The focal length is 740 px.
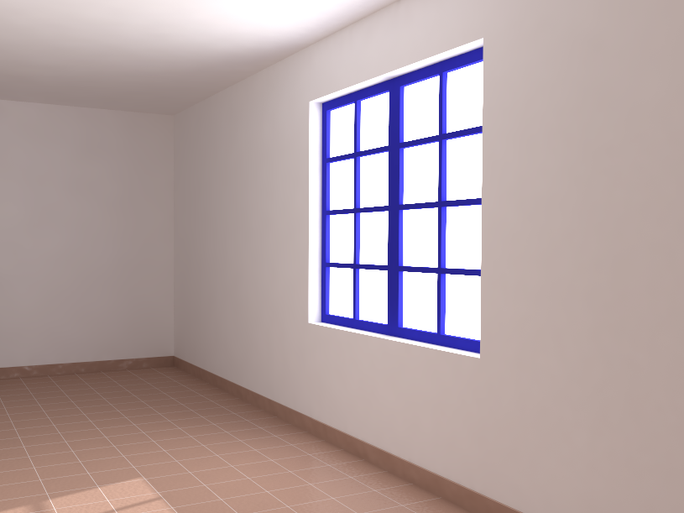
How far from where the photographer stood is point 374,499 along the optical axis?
3.54 meters

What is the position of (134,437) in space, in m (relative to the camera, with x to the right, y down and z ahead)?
(-1.31, 1.14, 4.68)

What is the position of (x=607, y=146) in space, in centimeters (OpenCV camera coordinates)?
(97, -40, 272)

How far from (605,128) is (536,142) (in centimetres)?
35

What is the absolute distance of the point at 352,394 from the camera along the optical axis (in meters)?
4.35

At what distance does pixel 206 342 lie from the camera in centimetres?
659

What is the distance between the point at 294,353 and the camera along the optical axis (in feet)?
16.5

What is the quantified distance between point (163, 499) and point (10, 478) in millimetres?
908

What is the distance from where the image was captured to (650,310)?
2562 millimetres

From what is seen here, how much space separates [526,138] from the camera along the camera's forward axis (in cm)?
309

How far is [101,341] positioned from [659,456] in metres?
5.70

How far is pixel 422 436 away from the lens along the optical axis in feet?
12.2

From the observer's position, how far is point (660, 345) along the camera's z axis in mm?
2526

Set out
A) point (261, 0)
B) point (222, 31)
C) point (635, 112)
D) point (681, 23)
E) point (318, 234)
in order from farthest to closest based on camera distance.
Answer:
point (318, 234)
point (222, 31)
point (261, 0)
point (635, 112)
point (681, 23)

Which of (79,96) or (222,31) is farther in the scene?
(79,96)

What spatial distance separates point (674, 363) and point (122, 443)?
328 cm

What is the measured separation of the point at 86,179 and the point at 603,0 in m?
5.46

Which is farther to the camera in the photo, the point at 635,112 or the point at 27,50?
the point at 27,50

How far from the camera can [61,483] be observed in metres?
3.76

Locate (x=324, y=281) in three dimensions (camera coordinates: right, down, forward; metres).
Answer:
(-0.12, 0.16, 4.85)

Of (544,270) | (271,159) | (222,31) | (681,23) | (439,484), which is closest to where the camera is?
(681,23)

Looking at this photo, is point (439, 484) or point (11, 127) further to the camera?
point (11, 127)

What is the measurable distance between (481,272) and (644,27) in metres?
1.22
